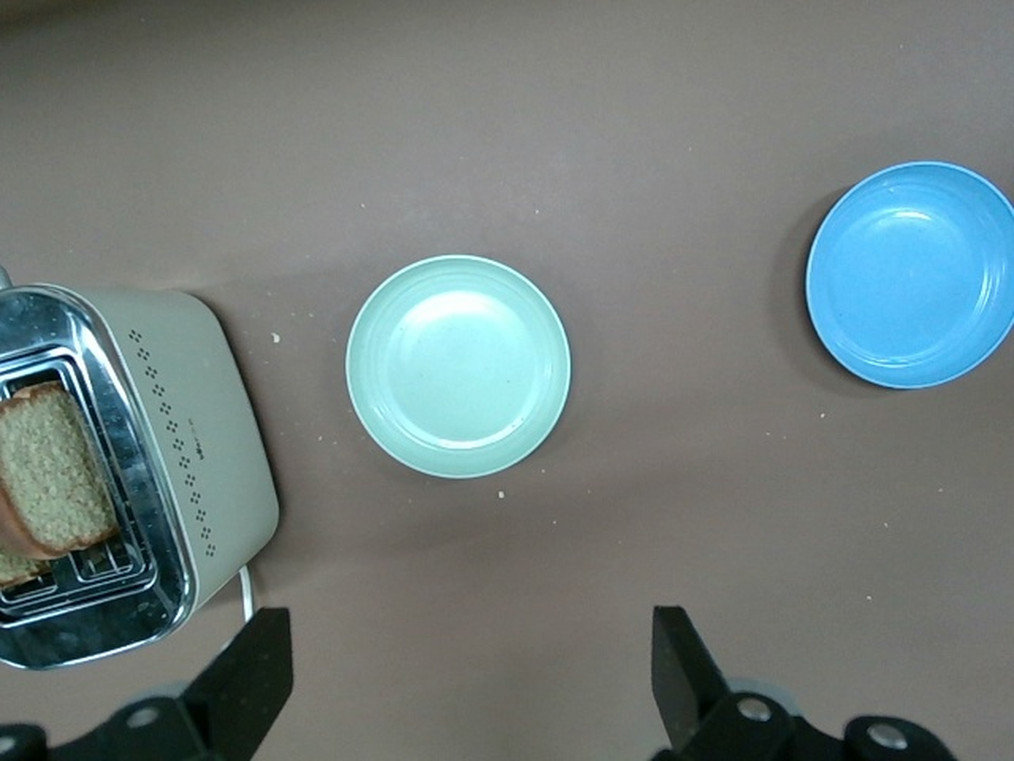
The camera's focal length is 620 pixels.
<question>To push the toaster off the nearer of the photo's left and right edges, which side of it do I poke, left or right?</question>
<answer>right</answer>
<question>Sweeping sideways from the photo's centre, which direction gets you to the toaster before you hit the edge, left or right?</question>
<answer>left</answer>
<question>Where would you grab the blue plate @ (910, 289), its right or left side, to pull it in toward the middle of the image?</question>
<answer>left</answer>
